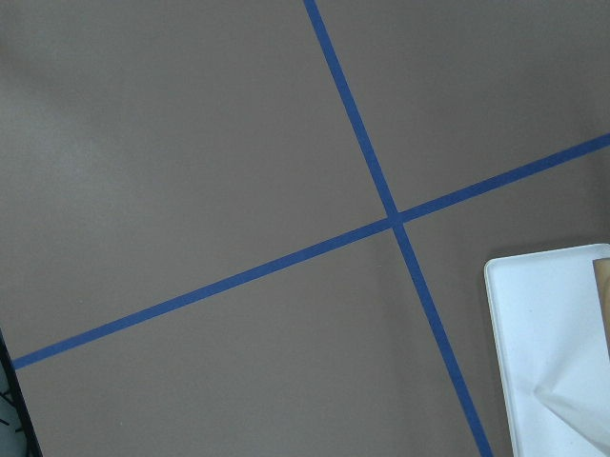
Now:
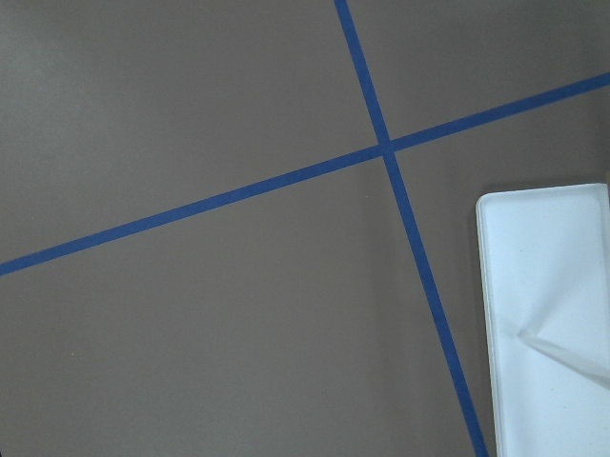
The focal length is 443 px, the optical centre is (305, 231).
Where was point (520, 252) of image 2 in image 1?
[530, 312]
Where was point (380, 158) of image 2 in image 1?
[390, 230]
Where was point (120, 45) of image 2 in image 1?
[149, 142]
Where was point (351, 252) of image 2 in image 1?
[368, 319]
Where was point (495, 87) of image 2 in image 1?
[494, 157]
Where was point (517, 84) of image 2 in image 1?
[515, 152]
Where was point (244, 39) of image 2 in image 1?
[258, 129]
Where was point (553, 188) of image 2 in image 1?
[557, 250]
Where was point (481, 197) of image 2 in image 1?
[489, 262]
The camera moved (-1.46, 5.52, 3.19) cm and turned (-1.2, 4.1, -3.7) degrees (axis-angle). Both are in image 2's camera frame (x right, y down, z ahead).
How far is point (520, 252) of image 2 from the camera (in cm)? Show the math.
Match in image 1: (530, 312)
Lens distortion: small
Corrected for the turn = (530, 312) rotated by (1.2, -4.1, 3.7) degrees = (486, 313)
Parallax in y = 313 - 252 = 61 px
Pixels from centre = 313 - 231 = 82 px
Depth = (focal length · move down - pixels from centre · move ahead) / parallax = (443 · 5.52 - 82 · 3.19) / 61 = (2445.36 - 261.58) / 61 = 2183.78 / 61 = 35.8 cm
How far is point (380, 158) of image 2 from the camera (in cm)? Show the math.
Match in image 1: (390, 230)
Lens distortion: small
Corrected for the turn = (390, 230) rotated by (1.2, -4.1, 3.7) degrees = (358, 225)
Parallax in y = 225 - 158 = 67 px
Pixels from centre = 225 - 231 = -6 px
Depth = (focal length · move down - pixels from centre · move ahead) / parallax = (443 · 5.52 - (-6) · 3.19) / 67 = (2445.36 - (-19.14)) / 67 = 2464.5 / 67 = 36.8 cm
